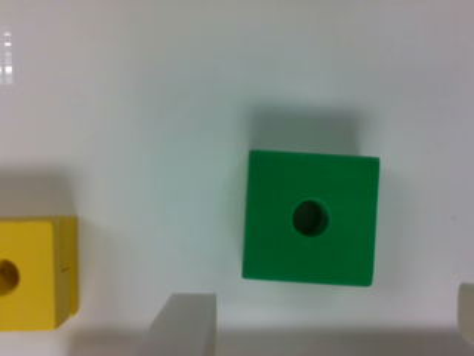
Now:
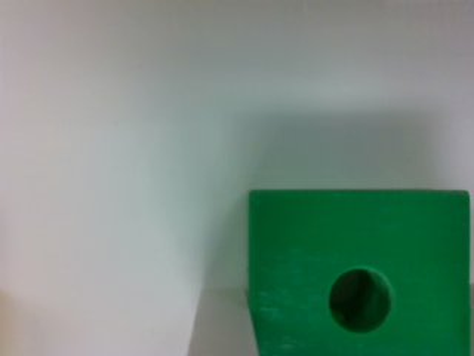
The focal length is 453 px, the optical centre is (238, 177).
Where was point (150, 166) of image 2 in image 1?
[182, 141]
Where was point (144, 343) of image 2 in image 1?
[179, 254]
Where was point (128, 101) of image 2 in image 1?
[168, 99]
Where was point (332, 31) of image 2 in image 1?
[299, 54]
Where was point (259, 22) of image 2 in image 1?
[253, 48]
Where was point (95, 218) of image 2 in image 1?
[147, 174]
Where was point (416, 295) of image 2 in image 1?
[343, 215]
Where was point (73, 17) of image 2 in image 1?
[133, 45]
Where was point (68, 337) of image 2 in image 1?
[131, 250]
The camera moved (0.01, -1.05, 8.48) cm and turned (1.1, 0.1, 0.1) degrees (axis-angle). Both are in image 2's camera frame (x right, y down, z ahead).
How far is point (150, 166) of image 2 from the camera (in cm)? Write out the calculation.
Same point in image 1: (182, 141)
Lens distortion: small
Corrected for the turn = (182, 141) rotated by (-1.1, -0.1, -0.1) degrees = (181, 150)
Shift in x = 181 - 150 = 31 px
Pixels from centre = 181 - 238 = -57 px
Depth = (focal length * move right - pixels from centre * move ahead) / shift = (453 * 0.01 - (-57) * 8.48) / 31 = (4.53 - (-483.36)) / 31 = 487.89 / 31 = 15.7 cm
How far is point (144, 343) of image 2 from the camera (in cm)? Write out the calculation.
Same point in image 1: (179, 254)
Lens distortion: small
Corrected for the turn = (179, 254) rotated by (-1.1, -0.1, -0.1) degrees = (178, 263)
Shift in y = 263 - 343 = -80 px
Pixels from centre = 263 - 177 = 86 px
Depth = (focal length * move down - pixels from centre * move ahead) / shift = (453 * (-1.05) - 86 * 8.48) / (-80) = (-475.65 - 729.28) / (-80) = -1204.93 / (-80) = 15.1 cm
